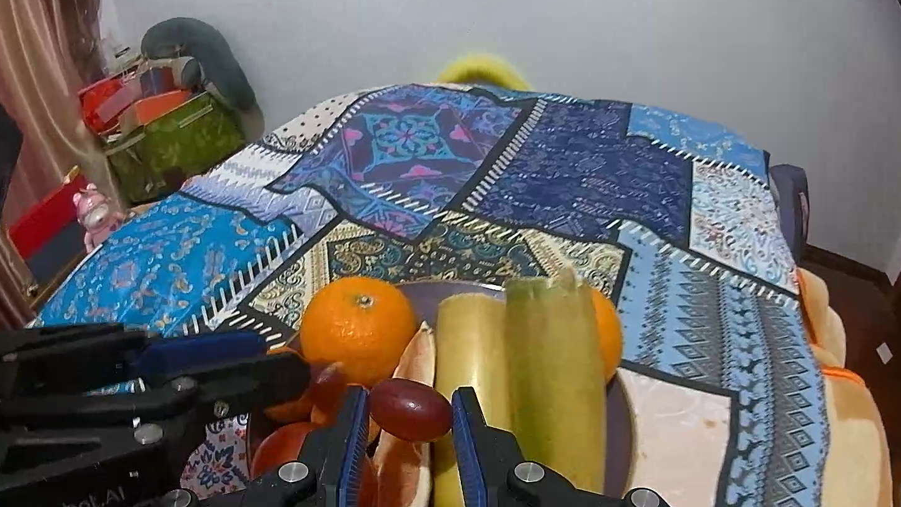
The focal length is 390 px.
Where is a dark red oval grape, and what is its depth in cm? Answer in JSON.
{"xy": [409, 409], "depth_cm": 11.2}
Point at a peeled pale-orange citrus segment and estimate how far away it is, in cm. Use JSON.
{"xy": [411, 455], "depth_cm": 13.7}
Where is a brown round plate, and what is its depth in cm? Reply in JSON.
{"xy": [622, 436], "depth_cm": 15.7}
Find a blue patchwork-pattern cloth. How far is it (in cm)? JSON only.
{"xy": [549, 174], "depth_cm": 35.1}
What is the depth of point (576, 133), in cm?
38.7
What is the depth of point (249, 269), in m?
0.286
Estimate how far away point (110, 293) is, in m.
0.271
